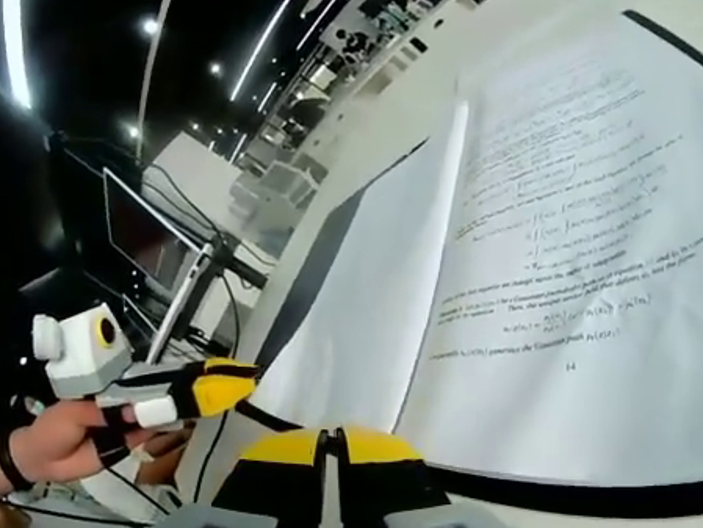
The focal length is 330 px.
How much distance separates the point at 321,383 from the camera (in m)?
0.215

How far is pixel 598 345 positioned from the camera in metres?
0.078

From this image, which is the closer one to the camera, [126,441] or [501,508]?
[501,508]

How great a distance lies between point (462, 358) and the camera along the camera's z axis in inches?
4.93

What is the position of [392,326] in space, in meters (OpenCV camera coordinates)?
(0.023, 0.035, 0.185)

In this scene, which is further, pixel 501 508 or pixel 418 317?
pixel 418 317

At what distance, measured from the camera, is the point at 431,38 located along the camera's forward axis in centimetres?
182.7

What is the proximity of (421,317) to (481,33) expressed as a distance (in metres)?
0.561

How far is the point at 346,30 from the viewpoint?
4.320 meters

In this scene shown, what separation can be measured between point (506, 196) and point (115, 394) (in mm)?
303

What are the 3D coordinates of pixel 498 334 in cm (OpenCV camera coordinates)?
(5.7, 2.6, 11.7)

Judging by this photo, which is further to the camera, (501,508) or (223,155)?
(223,155)

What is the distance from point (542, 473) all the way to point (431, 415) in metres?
0.056

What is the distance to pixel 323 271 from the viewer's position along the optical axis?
0.371 metres

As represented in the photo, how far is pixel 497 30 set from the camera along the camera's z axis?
0.388 metres

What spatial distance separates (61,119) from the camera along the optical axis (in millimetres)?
2112

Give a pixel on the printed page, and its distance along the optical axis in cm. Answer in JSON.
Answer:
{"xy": [594, 264], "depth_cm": 9.5}

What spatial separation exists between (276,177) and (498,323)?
11.234 feet
